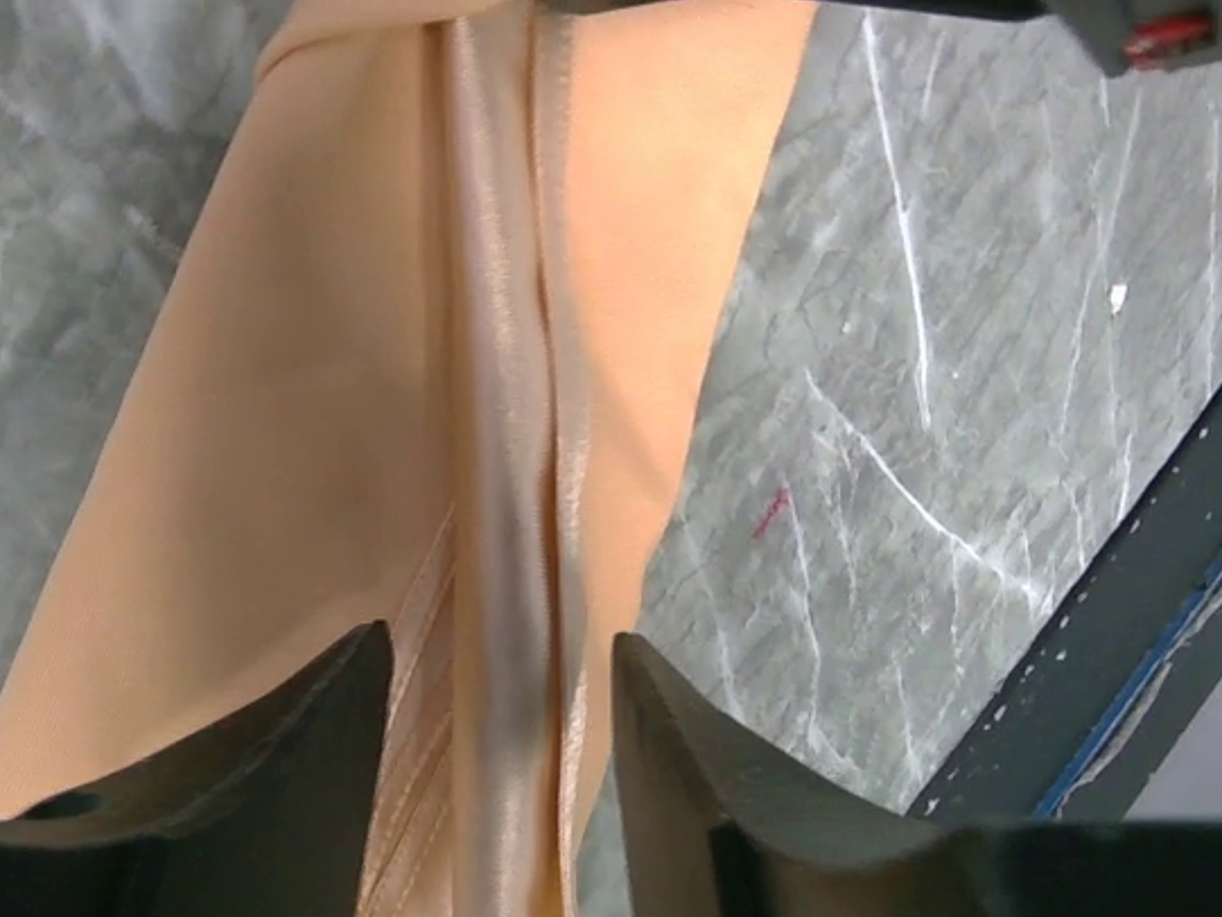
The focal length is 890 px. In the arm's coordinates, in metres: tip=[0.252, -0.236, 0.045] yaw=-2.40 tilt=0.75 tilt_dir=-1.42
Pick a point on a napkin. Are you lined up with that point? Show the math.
Napkin: pixel (315, 382)
Going straight down, the gripper lands at: (479, 633)
Offset right in the picture ≈ -0.022 m
Offset up in the picture ≈ 0.042 m
Picture right, in the arm's axes = (cos(yaw), sin(yaw)) = (cos(-2.40), sin(-2.40)) = (-0.737, -0.675)
Picture up, in the arm's axes = (-sin(yaw), cos(yaw)) = (0.675, -0.737)
Move = offset right * picture right + offset up * picture up = -0.022 * (-0.737, -0.675) + 0.042 * (0.675, -0.737) = (0.045, -0.016) m
New position = tip + move = (0.252, -0.236) + (0.045, -0.016) = (0.297, -0.252) m
Length of the move = sqrt(0.045^2 + (-0.016)^2) = 0.048 m
Lined up (within 0.02 m)? 0.048 >= 0.02, so no
